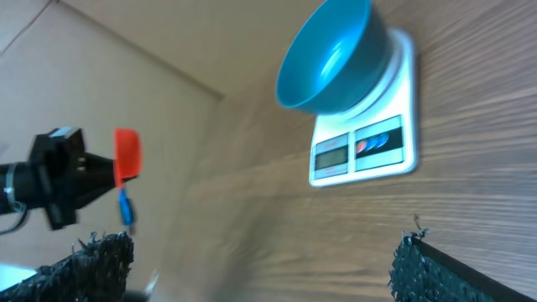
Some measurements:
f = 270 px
lateral gap from the fingertips to the white scale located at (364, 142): Right by 11.6 centimeters.
TCP lateral offset to the blue bowl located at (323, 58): Right by 8.3 centimeters.
TCP to the orange-red scoop along tool axis: 22.2 centimeters.
the orange-red scoop left-right relation to gripper: Left.
forward reach from fingertips to the blue bowl: 35.9 centimeters.
